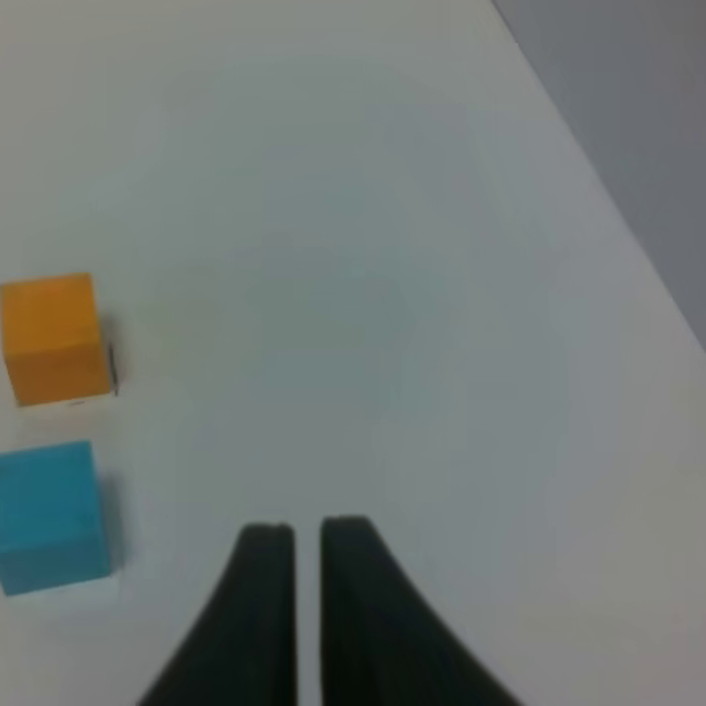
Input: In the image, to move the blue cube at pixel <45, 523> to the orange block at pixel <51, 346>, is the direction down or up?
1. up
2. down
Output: 1. up
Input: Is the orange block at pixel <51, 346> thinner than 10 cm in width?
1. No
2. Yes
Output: 2. Yes
